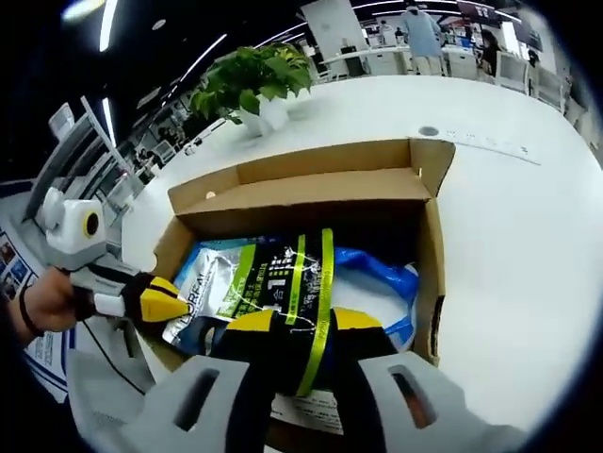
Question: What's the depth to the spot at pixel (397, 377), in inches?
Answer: Its depth is about 1.9 in.

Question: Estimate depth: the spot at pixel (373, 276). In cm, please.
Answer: Approximately 12.4 cm.

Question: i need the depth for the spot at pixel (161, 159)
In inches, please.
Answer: I'd say 155.3 in.

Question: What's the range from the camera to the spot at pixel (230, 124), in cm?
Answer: I'd estimate 98.4 cm.

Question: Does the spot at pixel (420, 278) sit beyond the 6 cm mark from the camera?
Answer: yes

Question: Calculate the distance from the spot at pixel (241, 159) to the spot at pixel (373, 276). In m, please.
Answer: Looks like 0.479 m.

